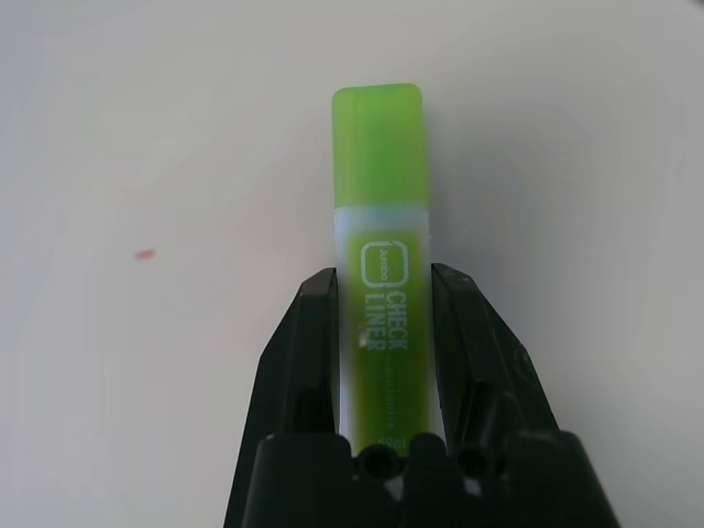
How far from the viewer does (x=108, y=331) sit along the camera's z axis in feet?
0.60

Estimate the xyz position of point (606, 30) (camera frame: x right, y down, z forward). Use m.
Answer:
(0.078, -0.072, 0.132)

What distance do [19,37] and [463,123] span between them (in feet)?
0.72

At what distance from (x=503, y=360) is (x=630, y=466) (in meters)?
0.08

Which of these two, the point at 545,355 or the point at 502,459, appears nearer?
the point at 502,459

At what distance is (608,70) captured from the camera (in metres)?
0.13

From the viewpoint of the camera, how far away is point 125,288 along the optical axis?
182mm

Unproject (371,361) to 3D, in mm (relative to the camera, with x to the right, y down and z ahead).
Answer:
(5, 24, 108)

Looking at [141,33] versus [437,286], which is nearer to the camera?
[437,286]

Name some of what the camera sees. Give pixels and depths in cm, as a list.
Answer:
- lime-green highlighter [381, 220]: 11.1 cm

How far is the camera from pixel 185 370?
0.17 metres

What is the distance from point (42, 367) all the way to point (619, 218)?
0.24 meters

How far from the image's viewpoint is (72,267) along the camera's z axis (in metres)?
0.19

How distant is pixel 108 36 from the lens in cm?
19.6

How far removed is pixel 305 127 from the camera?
0.16 m

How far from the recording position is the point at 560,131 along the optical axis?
135 mm

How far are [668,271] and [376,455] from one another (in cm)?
10.9
